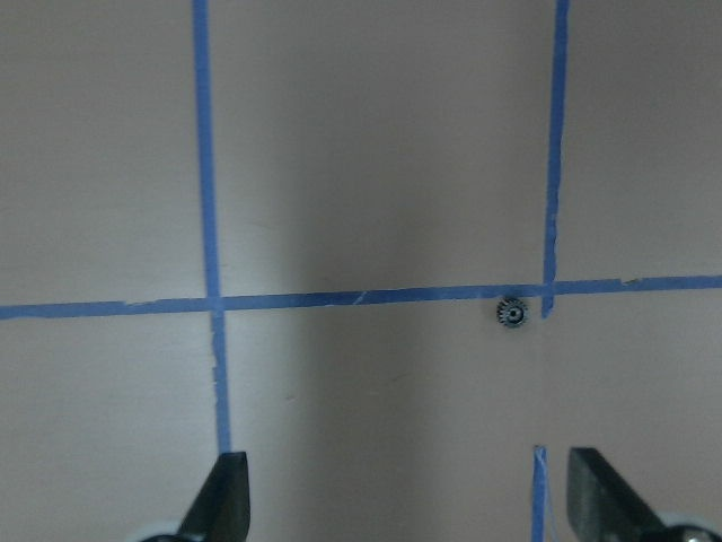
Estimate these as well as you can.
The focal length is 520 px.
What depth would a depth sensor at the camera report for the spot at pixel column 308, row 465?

approximately 40.1cm

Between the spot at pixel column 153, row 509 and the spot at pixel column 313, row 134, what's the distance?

approximately 30.6cm

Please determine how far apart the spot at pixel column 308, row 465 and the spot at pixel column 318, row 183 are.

approximately 21.3cm

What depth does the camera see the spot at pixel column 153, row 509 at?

approximately 39.9cm

